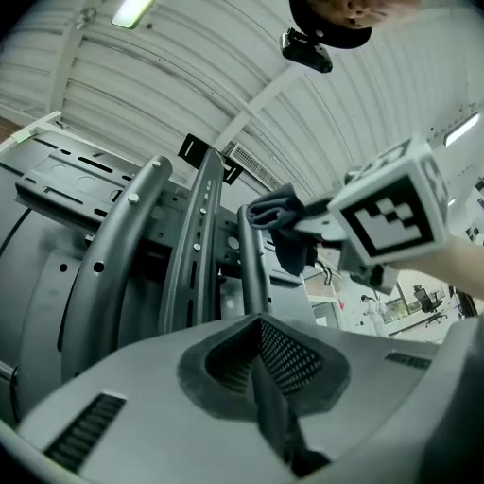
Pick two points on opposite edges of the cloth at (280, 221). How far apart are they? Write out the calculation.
Physical size ≈ 11.8 cm
Edge pixels: (265, 195), (306, 265)
Size in the image = √((306 - 265)² + (265 - 195)²) = 81 px
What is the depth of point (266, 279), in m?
0.232
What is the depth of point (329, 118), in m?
1.142
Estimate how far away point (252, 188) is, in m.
1.556
